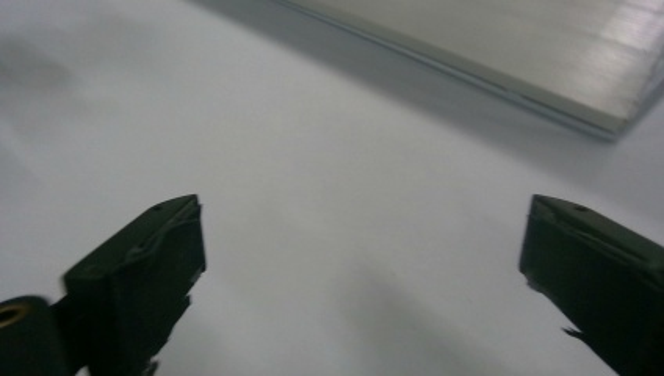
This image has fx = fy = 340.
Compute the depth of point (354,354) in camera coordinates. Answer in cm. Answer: 13.6cm
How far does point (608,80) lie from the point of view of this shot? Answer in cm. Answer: 19.5cm
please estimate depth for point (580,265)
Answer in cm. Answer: 7.2cm
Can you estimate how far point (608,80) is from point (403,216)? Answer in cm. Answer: 14.8cm
